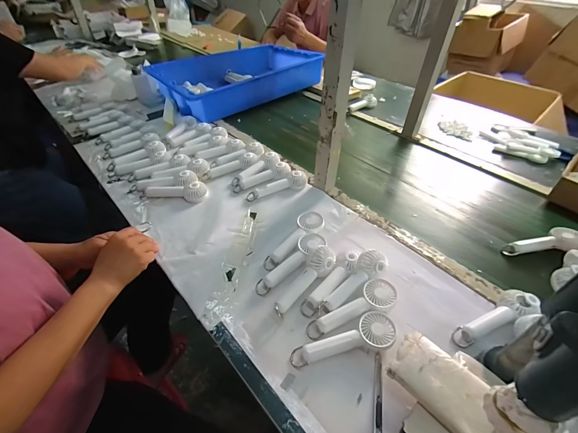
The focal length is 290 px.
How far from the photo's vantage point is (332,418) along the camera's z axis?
1.302 feet

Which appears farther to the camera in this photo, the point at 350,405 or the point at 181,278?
the point at 181,278

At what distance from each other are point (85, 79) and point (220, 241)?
4.064ft

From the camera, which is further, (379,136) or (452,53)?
(452,53)

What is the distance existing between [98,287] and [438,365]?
1.698 feet

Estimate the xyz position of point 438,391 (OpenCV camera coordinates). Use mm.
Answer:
(190, 222, 371)

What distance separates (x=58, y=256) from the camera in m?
0.586

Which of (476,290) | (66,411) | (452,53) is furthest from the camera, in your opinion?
(452,53)

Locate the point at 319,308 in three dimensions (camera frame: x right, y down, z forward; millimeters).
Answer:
(52, 156, 496)

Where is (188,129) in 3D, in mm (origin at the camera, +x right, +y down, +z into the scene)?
(-323, -281, 944)

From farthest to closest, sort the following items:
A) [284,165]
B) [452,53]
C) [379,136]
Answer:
[452,53] > [379,136] > [284,165]

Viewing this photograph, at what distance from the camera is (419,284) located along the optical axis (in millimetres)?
549

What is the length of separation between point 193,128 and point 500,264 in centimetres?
90.6

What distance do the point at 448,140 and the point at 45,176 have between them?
1.410 metres

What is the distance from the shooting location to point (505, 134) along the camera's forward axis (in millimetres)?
986

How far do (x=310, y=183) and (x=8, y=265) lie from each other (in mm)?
600

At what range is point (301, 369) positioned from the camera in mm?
437

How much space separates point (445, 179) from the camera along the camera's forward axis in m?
0.807

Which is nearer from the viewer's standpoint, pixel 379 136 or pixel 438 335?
pixel 438 335

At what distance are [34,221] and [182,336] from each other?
603 millimetres

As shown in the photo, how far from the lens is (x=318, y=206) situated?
70.4 centimetres

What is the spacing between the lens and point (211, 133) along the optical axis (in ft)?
3.047

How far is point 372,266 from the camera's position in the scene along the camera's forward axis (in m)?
0.528
